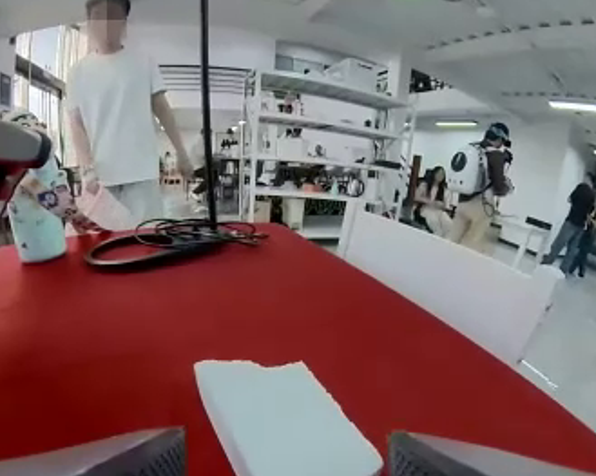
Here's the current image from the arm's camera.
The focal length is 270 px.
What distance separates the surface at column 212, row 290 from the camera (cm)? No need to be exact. About 26 cm
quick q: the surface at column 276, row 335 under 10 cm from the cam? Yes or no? No
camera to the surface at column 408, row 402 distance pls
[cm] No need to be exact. About 14 cm
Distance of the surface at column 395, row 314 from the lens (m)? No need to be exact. About 0.25 m
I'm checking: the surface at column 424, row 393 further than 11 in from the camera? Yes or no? No
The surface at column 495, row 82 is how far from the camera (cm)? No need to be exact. About 374 cm
